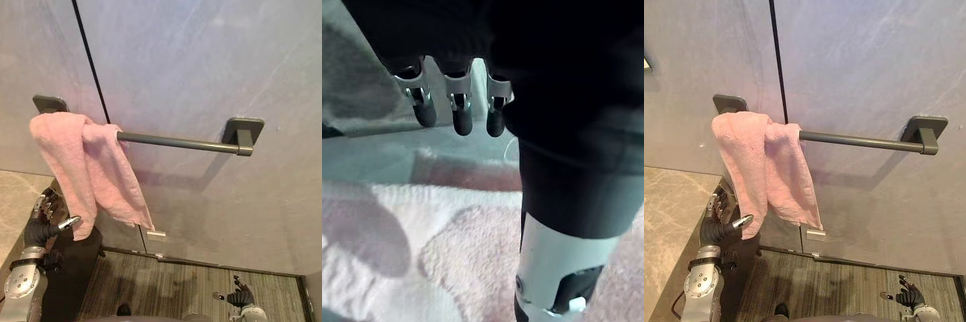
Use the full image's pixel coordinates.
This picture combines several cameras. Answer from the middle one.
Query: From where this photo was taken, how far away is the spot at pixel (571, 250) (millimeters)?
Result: Maybe 70 mm.
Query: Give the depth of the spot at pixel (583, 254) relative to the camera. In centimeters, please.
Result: About 7.0 cm.
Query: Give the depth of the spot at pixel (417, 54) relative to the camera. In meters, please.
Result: It's about 0.090 m away.
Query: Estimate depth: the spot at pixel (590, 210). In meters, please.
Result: Close to 0.063 m.
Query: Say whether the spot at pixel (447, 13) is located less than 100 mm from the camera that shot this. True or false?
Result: True
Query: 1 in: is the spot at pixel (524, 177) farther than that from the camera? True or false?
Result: True
